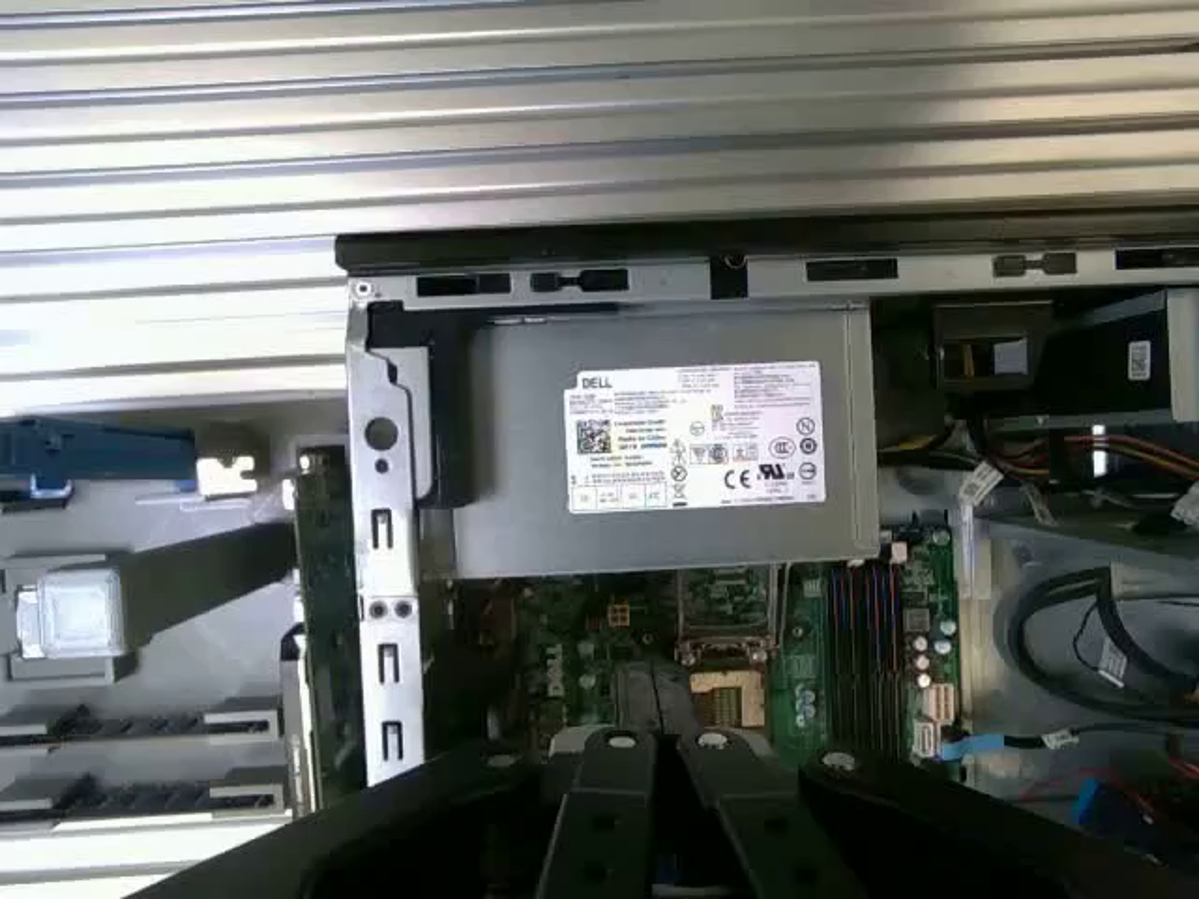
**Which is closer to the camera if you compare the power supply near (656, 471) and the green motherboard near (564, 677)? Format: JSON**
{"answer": "power supply"}

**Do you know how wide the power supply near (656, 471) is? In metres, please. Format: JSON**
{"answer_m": 0.077}

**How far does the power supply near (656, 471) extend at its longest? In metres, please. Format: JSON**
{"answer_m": 0.121}

